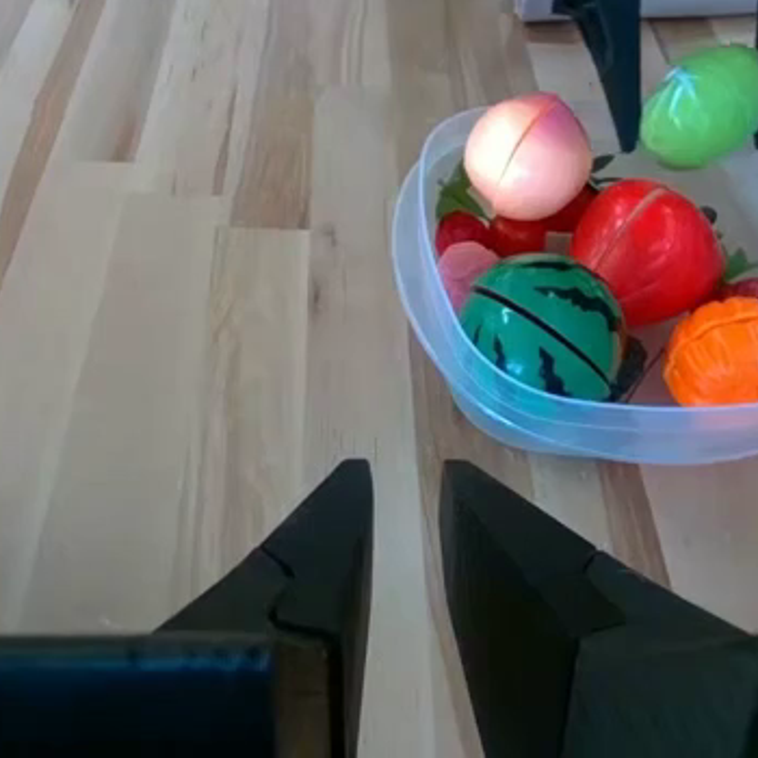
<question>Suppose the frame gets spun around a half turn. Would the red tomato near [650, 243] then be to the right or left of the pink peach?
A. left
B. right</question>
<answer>A. left</answer>
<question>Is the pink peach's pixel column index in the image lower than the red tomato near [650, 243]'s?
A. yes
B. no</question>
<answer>A. yes</answer>
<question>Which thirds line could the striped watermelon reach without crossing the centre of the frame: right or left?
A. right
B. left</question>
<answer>A. right</answer>
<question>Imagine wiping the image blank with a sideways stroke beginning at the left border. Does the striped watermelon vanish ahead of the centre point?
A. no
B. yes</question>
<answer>A. no</answer>
